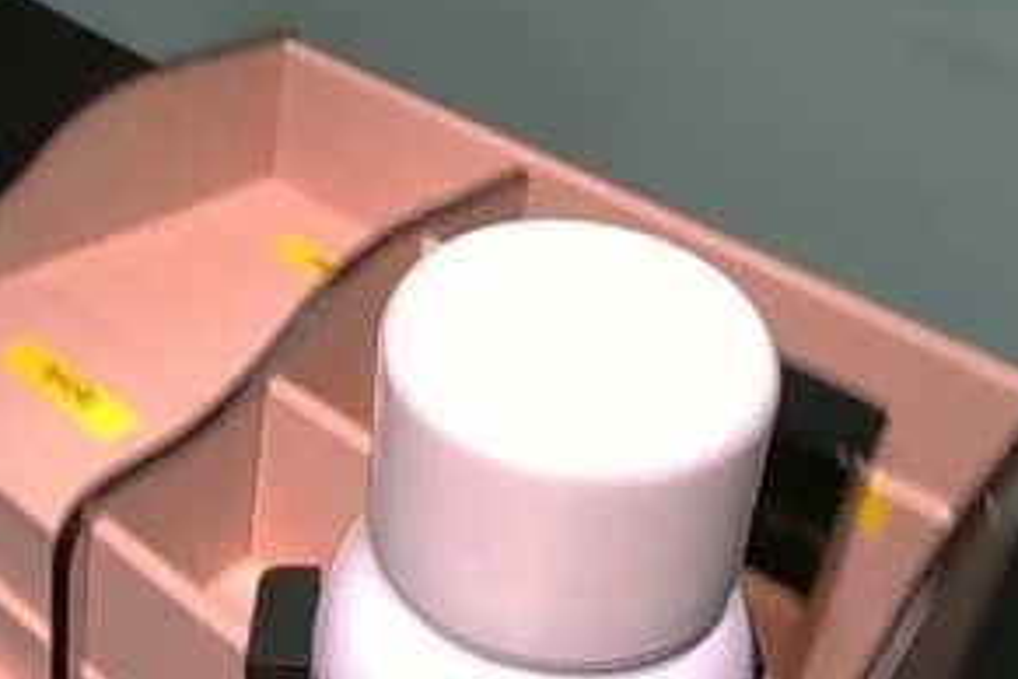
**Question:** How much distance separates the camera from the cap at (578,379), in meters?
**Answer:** 0.113

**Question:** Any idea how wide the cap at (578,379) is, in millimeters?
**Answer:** 32

